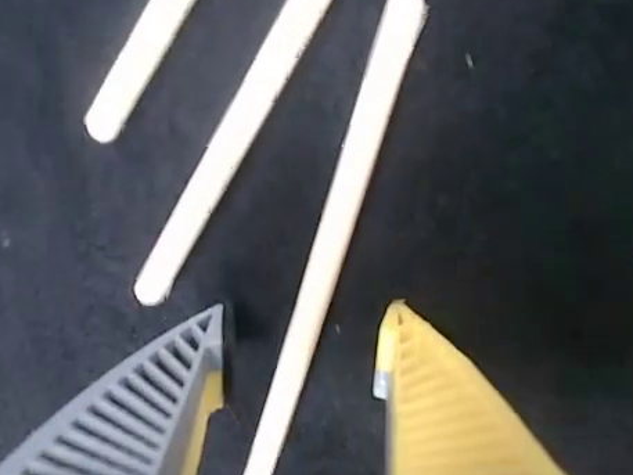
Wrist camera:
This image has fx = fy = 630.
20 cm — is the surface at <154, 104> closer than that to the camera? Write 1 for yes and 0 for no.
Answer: 1
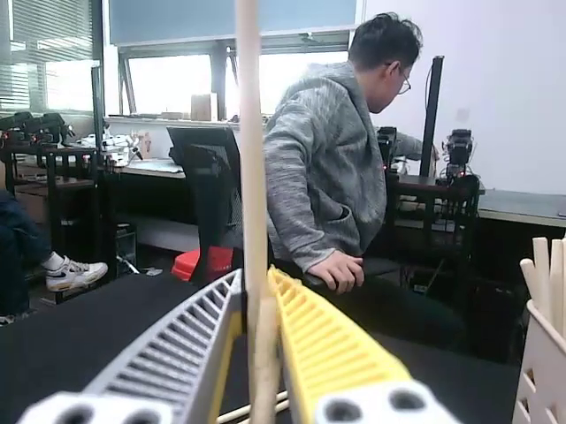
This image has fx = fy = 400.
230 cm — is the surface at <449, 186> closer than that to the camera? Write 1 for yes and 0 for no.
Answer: 1
